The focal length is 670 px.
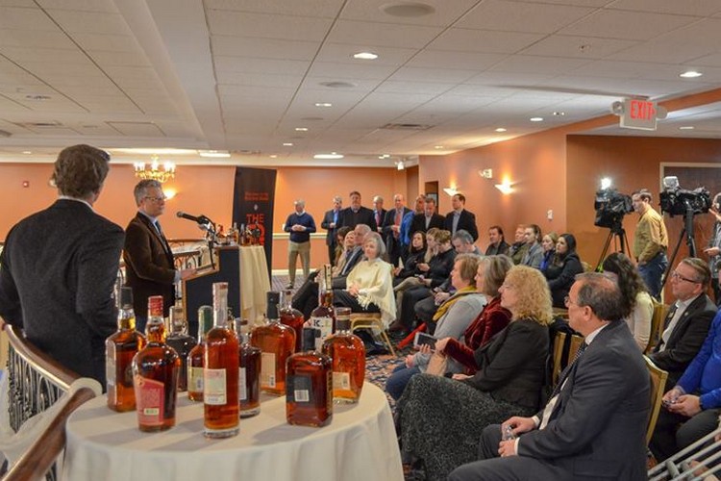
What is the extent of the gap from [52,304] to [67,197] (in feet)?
1.17

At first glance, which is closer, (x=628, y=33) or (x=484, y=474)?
(x=484, y=474)

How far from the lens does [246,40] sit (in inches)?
175

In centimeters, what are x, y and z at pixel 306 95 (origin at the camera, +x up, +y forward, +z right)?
(145, 665, -54)

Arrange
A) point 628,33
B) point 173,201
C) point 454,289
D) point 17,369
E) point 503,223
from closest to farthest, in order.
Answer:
1. point 17,369
2. point 628,33
3. point 454,289
4. point 503,223
5. point 173,201

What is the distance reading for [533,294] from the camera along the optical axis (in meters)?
3.03

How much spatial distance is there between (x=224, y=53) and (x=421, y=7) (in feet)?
5.75

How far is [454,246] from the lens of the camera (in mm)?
6957

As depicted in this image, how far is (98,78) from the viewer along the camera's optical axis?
6.30 metres

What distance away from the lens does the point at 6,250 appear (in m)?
2.26

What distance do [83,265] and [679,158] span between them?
30.0ft

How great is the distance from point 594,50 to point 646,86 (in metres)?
1.70

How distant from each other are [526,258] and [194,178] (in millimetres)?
10686

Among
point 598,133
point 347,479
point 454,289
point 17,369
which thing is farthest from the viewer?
point 598,133

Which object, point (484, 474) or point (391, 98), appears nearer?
point (484, 474)

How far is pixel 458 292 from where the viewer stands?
404cm

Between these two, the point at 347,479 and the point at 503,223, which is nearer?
the point at 347,479

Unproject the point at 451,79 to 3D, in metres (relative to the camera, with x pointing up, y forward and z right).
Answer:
(1.39, 5.75, 0.79)

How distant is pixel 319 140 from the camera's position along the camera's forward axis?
11.2 metres

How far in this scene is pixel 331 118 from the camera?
27.6 ft

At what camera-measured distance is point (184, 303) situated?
4836 millimetres

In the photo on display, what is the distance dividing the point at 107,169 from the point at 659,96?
6006mm

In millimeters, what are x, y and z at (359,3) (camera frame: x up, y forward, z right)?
(1279, 3590, -8)
